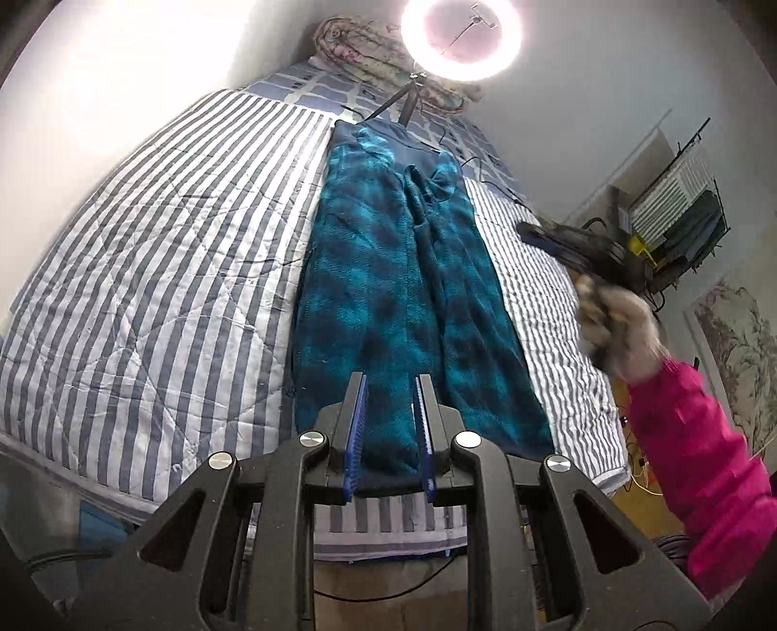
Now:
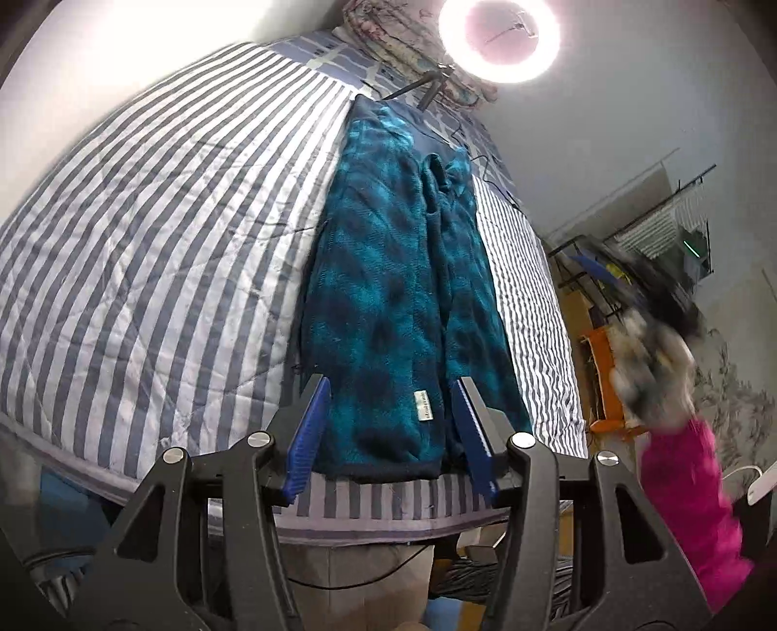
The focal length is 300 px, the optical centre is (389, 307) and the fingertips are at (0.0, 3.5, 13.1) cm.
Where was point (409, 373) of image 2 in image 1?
[405, 386]
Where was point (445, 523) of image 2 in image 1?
[463, 533]
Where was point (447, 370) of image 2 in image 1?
[446, 378]
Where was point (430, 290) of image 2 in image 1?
[424, 300]
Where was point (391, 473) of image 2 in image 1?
[388, 484]
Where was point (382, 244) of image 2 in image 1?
[367, 264]
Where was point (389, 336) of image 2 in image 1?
[381, 352]
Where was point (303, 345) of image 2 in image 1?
[294, 370]
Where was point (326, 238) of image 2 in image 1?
[311, 267]
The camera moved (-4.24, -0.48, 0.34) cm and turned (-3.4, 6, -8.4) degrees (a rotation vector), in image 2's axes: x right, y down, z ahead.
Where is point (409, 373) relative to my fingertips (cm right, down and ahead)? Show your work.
Match in image 1: (405, 386)
Lens distortion: small
With the camera's turn undone = (405, 386) rotated by (3.4, -6, 8.4) degrees = (363, 367)
Disparity in x = 363 - 409 = -46 px
Pixels from centre = 363 - 389 = -26 px
Depth = (focal length * move right - pixels from centre * move ahead) / disparity = (300 * (-4.24) - (-26) * 0.34) / (-46) = (-1272 - (-8.84)) / (-46) = -1263.16 / (-46) = 27.5 cm
Right of the camera ~ 1.9 cm
Down from the camera ~ 6.2 cm
From the fingertips = (right, down, depth) - fingertips = (1.9, 6.2, 27.5) - (0.0, 3.5, 13.1) = (1.9, 2.7, 14.4) cm
Between the fingers? no
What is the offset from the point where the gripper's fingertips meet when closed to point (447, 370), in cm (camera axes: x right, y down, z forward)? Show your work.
Match in image 1: (446, 378)
Lens distortion: small
With the camera's turn undone = (446, 378) rotated by (3.4, -6, 8.4) degrees = (404, 364)
Disparity in x = 404 - 447 = -43 px
Pixels from centre = 404 - 389 = 15 px
Depth = (focal length * move right - pixels from centre * move ahead) / disparity = (300 * (-4.24) - 15 * 0.34) / (-43) = (-1272 - 5.1) / (-43) = -1277.1 / (-43) = 29.7 cm
Right of the camera ~ 5.9 cm
Down from the camera ~ 6.4 cm
From the fingertips = (right, down, depth) - fingertips = (5.9, 6.4, 29.7) - (0.0, 3.5, 13.1) = (5.9, 2.9, 16.6) cm
Between the fingers? no
